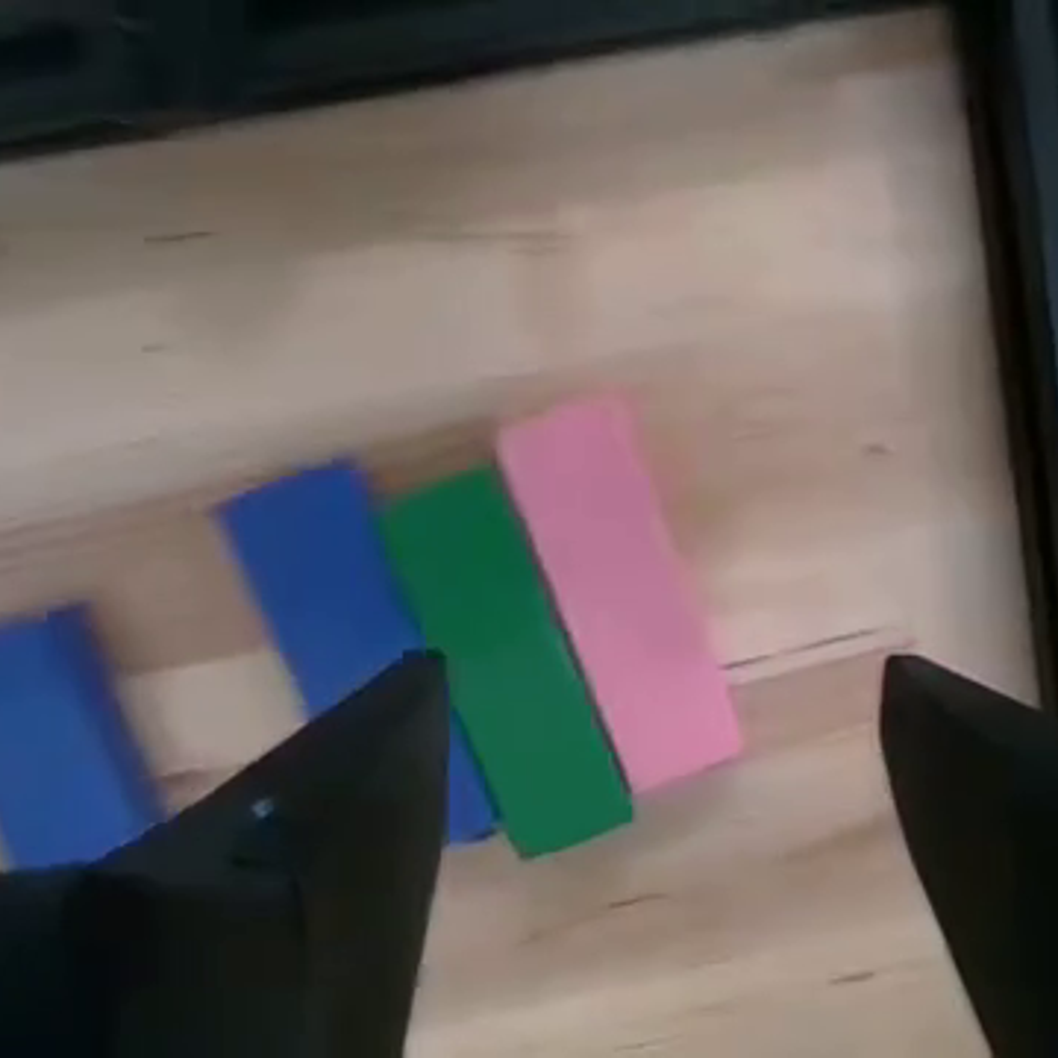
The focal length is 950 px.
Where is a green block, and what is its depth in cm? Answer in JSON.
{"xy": [451, 527], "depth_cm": 17.9}
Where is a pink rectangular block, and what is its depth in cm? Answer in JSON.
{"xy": [574, 468], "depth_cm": 18.5}
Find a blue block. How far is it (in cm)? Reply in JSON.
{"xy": [19, 677], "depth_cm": 17.4}
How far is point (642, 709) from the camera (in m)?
0.19
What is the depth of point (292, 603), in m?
0.18
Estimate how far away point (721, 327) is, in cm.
18.8
